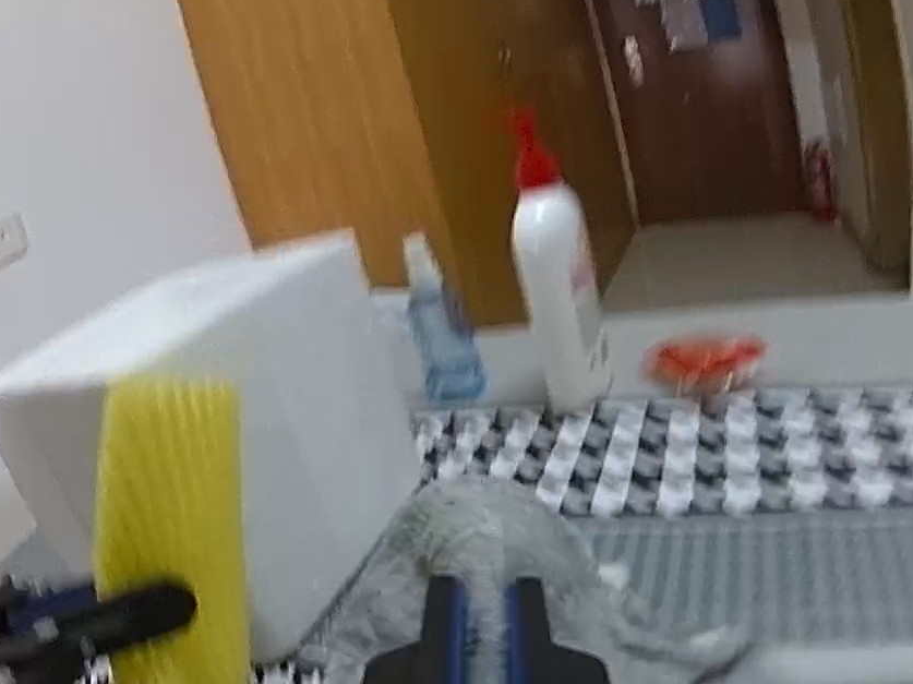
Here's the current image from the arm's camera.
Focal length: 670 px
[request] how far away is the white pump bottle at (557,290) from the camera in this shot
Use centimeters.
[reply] 41.4cm
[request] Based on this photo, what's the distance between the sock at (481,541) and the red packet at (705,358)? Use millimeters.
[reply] 330mm
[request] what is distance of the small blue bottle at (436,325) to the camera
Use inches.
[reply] 19.5in
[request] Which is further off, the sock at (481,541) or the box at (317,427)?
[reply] the box
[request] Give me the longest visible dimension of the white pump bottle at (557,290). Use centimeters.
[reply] 19.9cm
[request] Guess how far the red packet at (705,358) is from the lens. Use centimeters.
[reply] 42.8cm
